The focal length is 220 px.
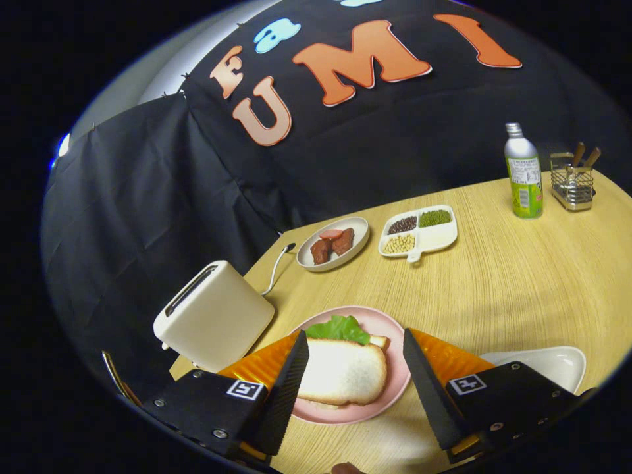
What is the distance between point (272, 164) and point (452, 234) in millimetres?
835

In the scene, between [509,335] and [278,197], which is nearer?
[509,335]

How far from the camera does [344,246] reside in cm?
49.4

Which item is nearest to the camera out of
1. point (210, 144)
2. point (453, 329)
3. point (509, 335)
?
point (509, 335)

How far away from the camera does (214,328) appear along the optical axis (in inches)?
12.27

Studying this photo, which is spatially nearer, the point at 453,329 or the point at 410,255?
the point at 453,329

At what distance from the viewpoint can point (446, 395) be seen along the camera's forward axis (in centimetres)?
5.1

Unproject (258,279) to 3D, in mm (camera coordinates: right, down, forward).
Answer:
(-183, 148, 647)

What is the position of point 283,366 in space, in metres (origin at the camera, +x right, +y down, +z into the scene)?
(-0.021, 0.077, 0.094)

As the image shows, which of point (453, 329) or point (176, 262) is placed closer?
point (453, 329)

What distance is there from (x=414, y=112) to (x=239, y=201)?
95.0 cm

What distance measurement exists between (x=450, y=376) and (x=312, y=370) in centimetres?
20.7

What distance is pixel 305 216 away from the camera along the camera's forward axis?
3.481ft

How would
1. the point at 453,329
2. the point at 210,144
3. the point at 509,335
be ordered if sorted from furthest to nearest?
the point at 210,144 → the point at 453,329 → the point at 509,335

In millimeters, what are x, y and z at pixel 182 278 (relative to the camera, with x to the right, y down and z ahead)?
(-666, 219, 899)

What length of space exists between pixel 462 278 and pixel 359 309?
0.161 meters

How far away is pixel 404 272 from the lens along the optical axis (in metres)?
0.338

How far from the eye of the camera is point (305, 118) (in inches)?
26.68

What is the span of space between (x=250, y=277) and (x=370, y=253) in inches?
17.27

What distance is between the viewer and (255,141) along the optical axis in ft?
2.908

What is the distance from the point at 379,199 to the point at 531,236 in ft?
1.864

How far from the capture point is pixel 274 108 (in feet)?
2.315

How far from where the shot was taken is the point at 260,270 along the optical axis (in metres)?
0.705
